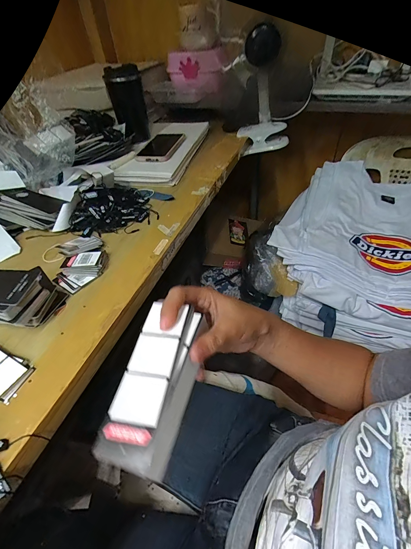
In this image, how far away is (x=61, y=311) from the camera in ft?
1.139

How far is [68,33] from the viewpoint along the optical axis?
0.925 meters

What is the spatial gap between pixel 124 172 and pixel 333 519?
61.4 centimetres

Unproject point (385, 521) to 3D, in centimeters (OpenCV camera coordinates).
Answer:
(10.9, 15.0, 16.9)

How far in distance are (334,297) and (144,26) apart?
1.020 m

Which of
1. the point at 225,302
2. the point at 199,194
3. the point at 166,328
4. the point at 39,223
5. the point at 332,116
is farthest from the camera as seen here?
the point at 332,116

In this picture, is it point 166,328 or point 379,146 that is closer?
point 166,328

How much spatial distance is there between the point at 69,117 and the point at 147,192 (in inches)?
13.86

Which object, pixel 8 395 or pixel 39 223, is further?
pixel 39 223

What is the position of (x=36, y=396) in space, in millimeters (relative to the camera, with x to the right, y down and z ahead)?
(-165, 118, 270)

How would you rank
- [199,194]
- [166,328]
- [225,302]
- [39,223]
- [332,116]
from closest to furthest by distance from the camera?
[166,328], [225,302], [39,223], [199,194], [332,116]

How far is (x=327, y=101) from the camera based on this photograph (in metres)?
0.753

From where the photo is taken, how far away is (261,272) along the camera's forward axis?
850mm

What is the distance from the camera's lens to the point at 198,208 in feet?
1.712

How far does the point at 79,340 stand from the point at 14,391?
7.3 cm

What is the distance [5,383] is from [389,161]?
1.093 m

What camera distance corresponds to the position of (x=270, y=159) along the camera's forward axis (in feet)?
2.938

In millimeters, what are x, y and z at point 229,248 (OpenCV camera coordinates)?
(86, -94, 1011)

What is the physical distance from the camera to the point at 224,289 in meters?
0.994

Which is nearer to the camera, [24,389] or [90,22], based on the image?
[24,389]

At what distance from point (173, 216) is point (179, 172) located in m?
0.161

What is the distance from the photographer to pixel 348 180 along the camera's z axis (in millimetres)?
857

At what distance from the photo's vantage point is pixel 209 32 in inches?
28.91
